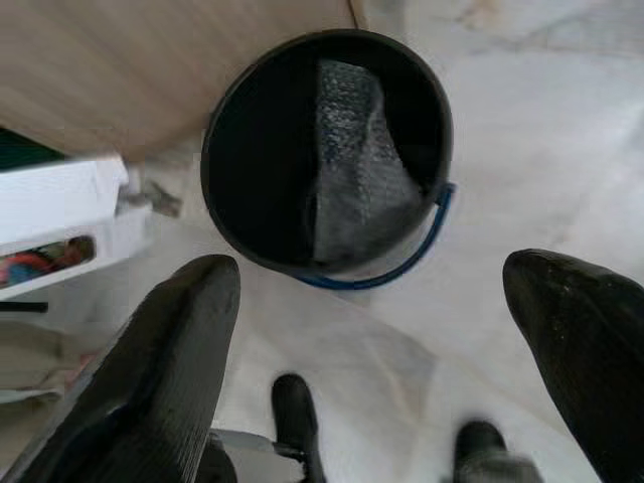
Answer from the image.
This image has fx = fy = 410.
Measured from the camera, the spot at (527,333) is 9.3 centimetres away.
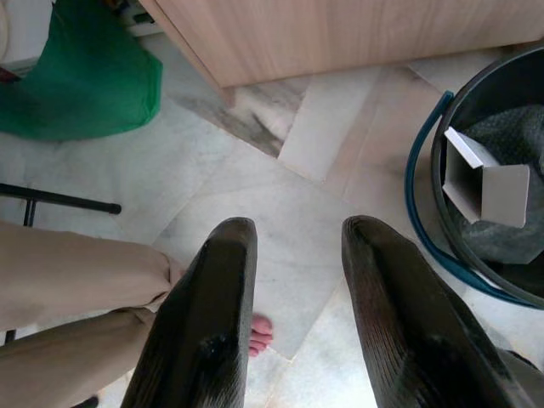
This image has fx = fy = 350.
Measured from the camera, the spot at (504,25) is 50.6 centimetres away.
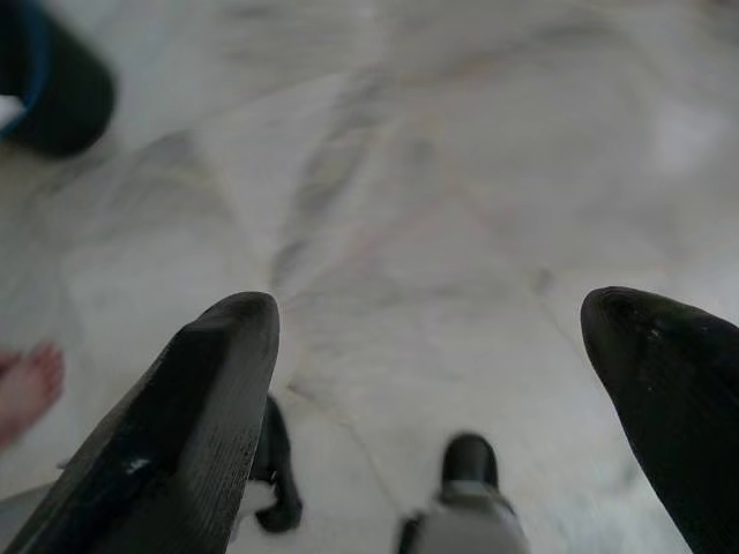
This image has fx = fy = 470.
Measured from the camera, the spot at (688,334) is 6.9 centimetres away.
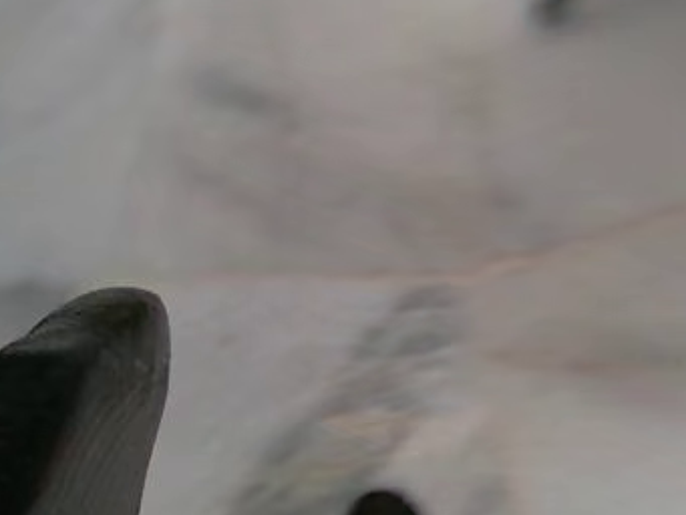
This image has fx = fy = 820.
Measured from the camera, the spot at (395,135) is 72.6 centimetres away.
